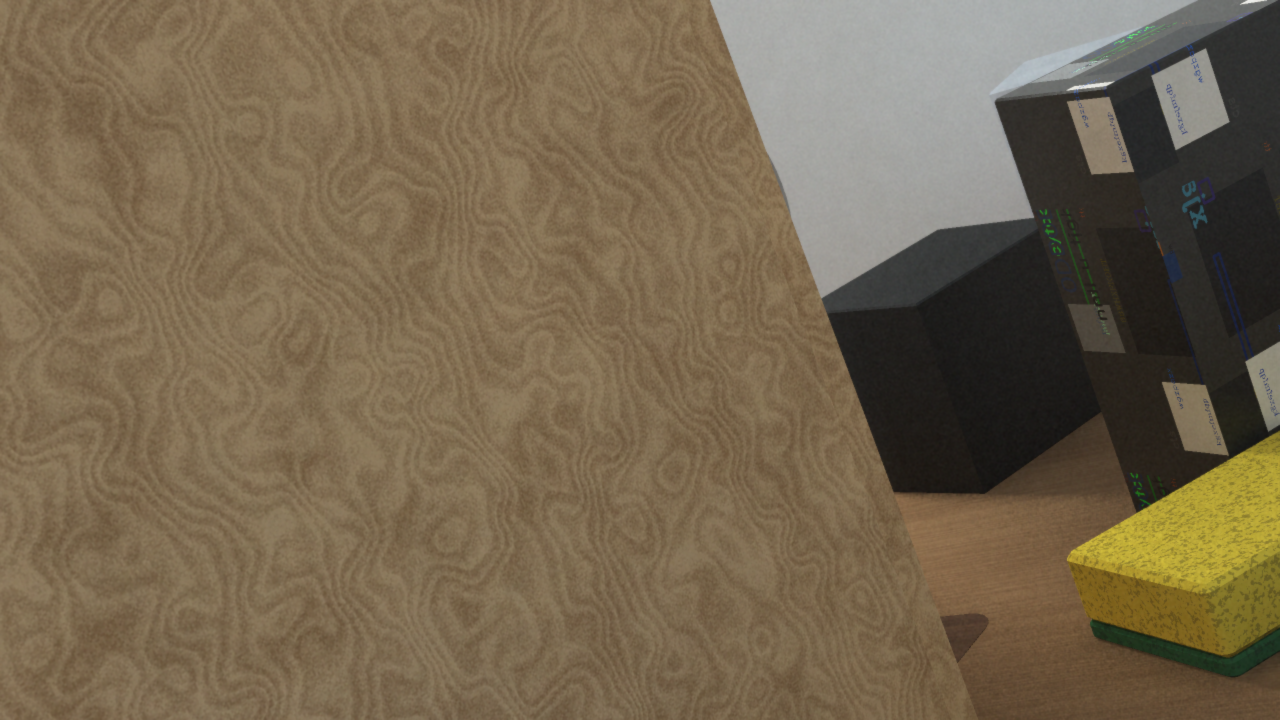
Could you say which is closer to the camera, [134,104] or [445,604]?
[134,104]

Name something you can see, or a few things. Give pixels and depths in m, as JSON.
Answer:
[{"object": "box", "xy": [963, 357], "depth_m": 0.837}]

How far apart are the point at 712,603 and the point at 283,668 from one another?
0.117 metres

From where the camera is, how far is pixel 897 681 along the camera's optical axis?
556mm

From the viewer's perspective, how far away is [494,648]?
480 millimetres

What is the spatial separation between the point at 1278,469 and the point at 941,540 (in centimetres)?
16.6

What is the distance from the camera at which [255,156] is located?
450 millimetres

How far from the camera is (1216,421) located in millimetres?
702

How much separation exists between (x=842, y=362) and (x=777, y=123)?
3.646 meters

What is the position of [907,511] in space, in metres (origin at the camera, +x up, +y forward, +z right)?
(-0.060, 0.857, 0.106)

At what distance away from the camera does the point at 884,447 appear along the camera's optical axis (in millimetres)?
876

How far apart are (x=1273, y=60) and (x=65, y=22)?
42.7 centimetres

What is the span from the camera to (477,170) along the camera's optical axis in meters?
0.484

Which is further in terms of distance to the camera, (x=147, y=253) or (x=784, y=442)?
(x=784, y=442)

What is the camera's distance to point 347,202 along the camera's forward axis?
1.519 feet

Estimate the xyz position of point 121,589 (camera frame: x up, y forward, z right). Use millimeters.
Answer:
(-45, 426, -102)

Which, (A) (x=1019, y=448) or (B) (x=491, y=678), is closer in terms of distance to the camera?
(B) (x=491, y=678)

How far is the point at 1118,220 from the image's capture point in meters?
0.700
